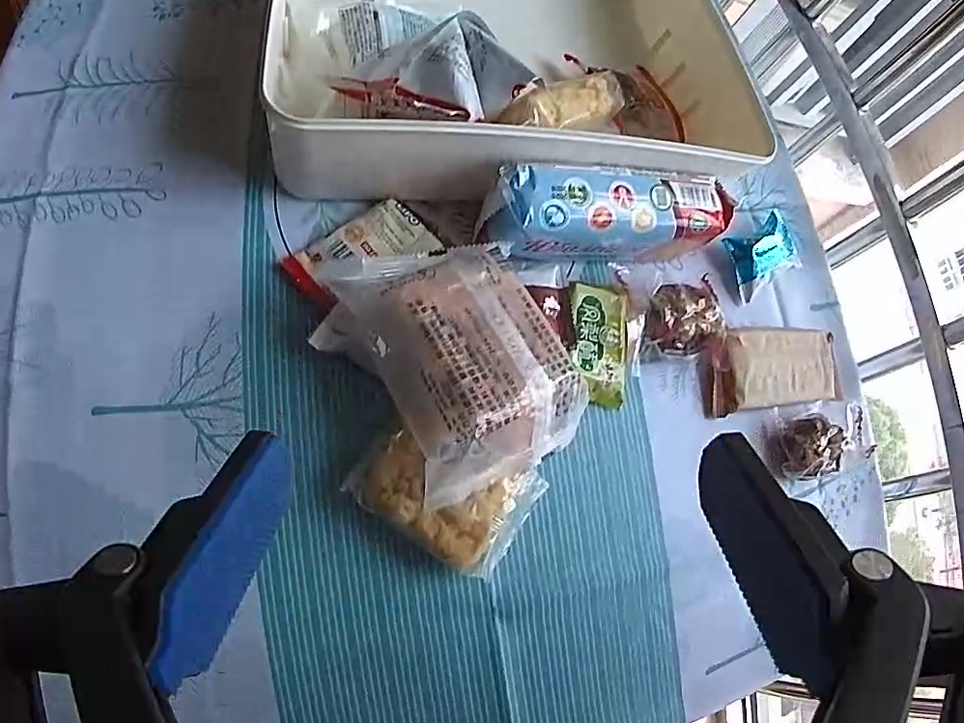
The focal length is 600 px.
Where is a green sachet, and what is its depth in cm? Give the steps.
Location: (599, 344)
Edge pixels: (596, 287), (601, 405)
Apparent size = sqrt((601 - 596)^2 + (405 - 287)^2) = 118 px
Physical size: about 7.1 cm
Depth = focal length * physical size / apparent size = 600 * 7.1 / 118 = 36.1 cm
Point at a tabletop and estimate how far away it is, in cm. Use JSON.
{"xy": [126, 247], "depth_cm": 29.6}
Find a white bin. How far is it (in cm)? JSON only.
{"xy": [338, 170], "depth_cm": 30.7}
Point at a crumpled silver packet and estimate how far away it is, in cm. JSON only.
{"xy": [454, 64], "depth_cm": 29.8}
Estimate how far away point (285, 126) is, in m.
0.262
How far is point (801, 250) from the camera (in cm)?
45.6
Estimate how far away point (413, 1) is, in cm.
42.8
